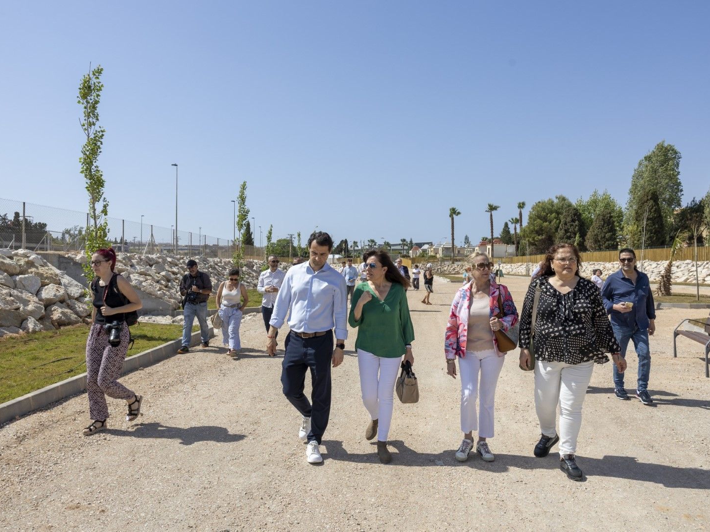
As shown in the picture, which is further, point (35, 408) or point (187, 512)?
point (35, 408)

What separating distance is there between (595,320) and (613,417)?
81.7 inches

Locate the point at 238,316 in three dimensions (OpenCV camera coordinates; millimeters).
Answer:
(-2268, 985, 10065)

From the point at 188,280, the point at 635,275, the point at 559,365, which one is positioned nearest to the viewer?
the point at 559,365

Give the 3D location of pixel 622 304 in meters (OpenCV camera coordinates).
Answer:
(3.34, 0.48, 6.45)

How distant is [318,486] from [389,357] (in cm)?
123

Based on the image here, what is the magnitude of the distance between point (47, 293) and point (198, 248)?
22.7 metres

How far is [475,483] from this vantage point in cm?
406

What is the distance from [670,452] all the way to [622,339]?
2.20m

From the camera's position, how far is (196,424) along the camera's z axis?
5.66 metres

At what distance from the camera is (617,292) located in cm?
668

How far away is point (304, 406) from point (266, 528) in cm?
154

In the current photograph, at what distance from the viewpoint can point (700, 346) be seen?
10631mm

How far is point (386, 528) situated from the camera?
11.0 ft

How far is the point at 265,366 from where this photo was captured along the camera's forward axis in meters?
8.84

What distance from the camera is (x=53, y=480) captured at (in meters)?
4.21

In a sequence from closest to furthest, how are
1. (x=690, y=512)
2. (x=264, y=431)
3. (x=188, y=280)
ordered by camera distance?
(x=690, y=512)
(x=264, y=431)
(x=188, y=280)

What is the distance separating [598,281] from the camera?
16807 mm

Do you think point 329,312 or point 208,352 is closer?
point 329,312

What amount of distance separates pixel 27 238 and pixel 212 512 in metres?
18.2

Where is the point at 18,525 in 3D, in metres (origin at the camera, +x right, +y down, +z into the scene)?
(-2.26, 1.74, 3.48)

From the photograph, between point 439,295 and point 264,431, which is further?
point 439,295

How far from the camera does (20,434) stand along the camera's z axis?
5355 mm
